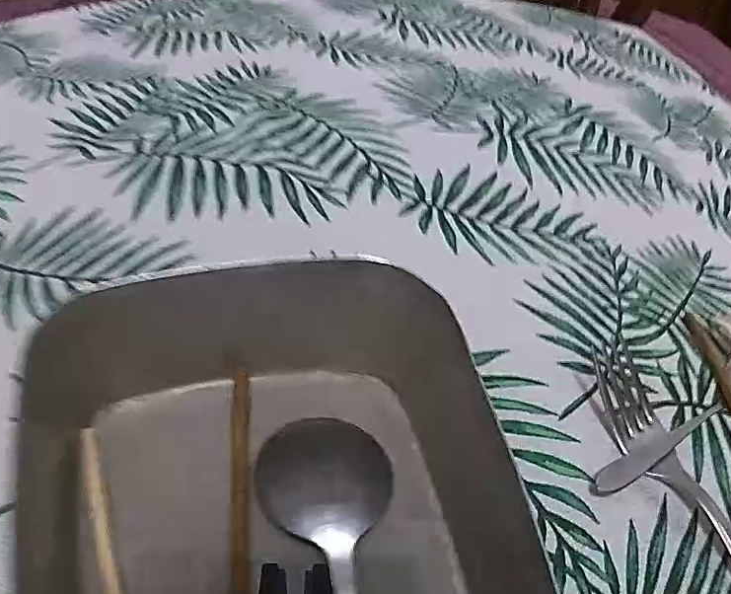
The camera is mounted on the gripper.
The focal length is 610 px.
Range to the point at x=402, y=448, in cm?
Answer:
~20.1 cm
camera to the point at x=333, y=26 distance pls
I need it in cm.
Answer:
~47.7 cm
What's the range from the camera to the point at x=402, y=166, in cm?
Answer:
~32.9 cm
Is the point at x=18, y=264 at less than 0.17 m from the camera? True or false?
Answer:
false
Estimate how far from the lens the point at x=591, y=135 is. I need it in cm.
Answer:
~40.3 cm
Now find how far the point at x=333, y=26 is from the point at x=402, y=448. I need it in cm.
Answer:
~39.6 cm
